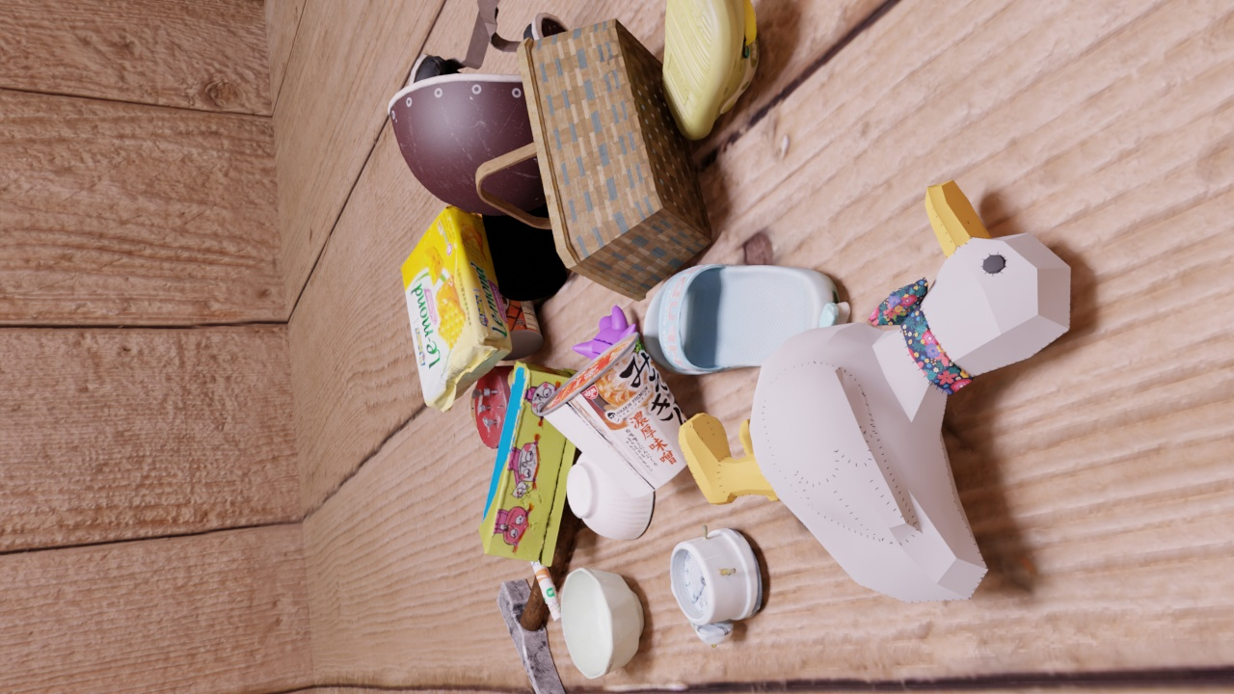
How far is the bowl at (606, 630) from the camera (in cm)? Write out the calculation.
Opposite edges: (595, 569), (595, 679)
True size across the view: about 12.0 cm
Size in pixels = 679 - 569 = 110 px
Focal length: about 880 px
Distance from the camera = focal length * true size / size in pixels = 880 * 12.0 / 110 = 96.0 cm
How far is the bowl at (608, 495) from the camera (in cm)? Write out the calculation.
Opposite edges: (566, 478), (649, 525)
True size across the view: about 10.5 cm
Size in pixels = sqrt((649 - 566)^2 + (525 - 478)^2) = 95 px
Distance from the camera = focal length * true size / size in pixels = 880 * 10.5 / 95 = 97.3 cm
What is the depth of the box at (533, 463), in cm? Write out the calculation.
Opposite edges: (553, 369), (513, 559)
True size across the view: about 22.9 cm
Size in pixels = sqrt((553 - 513)^2 + (559 - 369)^2) = 194 px
Distance from the camera = focal length * true size / size in pixels = 880 * 22.9 / 194 = 103.9 cm
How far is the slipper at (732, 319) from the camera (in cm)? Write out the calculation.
Opposite edges: (642, 333), (847, 303)
True size across the view: about 18.1 cm
Size in pixels = sqrt((847 - 642)^2 + (333 - 303)^2) = 207 px
Distance from the camera = focal length * true size / size in pixels = 880 * 18.1 / 207 = 76.9 cm
